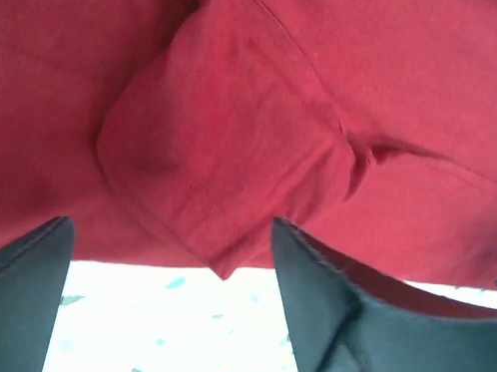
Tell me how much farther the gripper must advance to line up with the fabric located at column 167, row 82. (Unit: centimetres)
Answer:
Roughly 4.9 cm.
